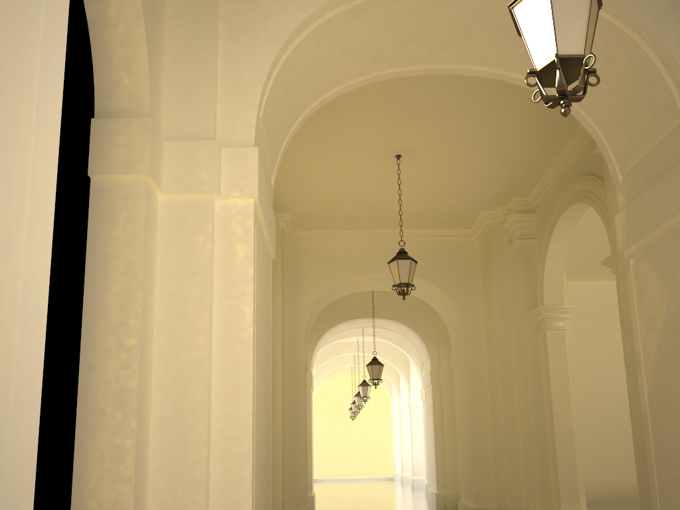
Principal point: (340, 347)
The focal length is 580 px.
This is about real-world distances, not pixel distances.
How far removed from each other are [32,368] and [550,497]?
35.9 ft

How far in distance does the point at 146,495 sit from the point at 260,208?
2.35 metres

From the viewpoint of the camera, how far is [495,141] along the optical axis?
31.3ft

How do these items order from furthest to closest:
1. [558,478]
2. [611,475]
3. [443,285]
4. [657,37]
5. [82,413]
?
1. [611,475]
2. [443,285]
3. [558,478]
4. [657,37]
5. [82,413]

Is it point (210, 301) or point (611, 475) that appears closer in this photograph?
point (210, 301)

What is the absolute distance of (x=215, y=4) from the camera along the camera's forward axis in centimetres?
470

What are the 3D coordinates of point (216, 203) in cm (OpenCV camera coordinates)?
(-95, -112, 450)

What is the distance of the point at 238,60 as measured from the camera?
15.5 feet

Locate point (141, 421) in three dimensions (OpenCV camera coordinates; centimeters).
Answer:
(-133, 49, 391)

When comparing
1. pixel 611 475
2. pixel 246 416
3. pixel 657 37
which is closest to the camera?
pixel 246 416

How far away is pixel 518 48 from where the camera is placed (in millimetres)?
5783

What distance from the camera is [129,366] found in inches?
152

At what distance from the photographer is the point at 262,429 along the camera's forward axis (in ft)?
15.8

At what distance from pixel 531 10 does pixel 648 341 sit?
3.61 meters

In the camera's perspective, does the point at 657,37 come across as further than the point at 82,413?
Yes

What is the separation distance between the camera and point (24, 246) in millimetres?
1091

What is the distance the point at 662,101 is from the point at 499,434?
26.2 ft

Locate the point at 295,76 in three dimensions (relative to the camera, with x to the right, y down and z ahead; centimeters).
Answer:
(-41, -248, 531)

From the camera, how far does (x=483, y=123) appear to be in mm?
9015

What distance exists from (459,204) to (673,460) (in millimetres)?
7870

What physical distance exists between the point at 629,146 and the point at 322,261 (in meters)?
8.28

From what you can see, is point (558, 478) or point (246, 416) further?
point (558, 478)

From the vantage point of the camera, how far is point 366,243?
43.8ft
